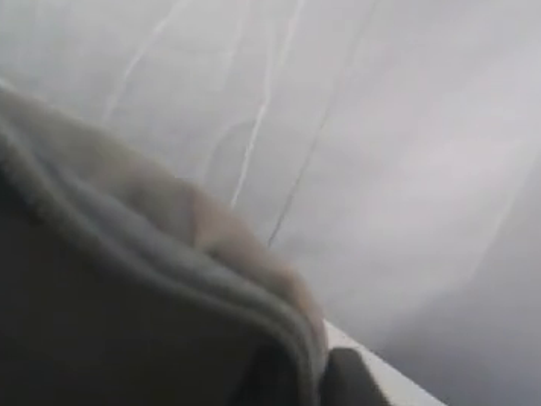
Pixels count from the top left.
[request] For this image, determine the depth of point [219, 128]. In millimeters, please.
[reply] approx. 649 mm
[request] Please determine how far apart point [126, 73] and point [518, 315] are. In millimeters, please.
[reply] approx. 399 mm
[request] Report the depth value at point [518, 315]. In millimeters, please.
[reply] approx. 543 mm
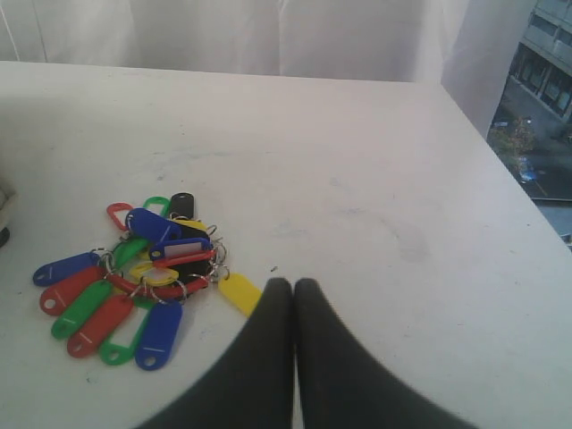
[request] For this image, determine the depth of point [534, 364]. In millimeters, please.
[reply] approx. 300 mm
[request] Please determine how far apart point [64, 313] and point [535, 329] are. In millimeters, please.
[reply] approx. 333 mm
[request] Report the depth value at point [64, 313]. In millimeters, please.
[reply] approx. 299 mm
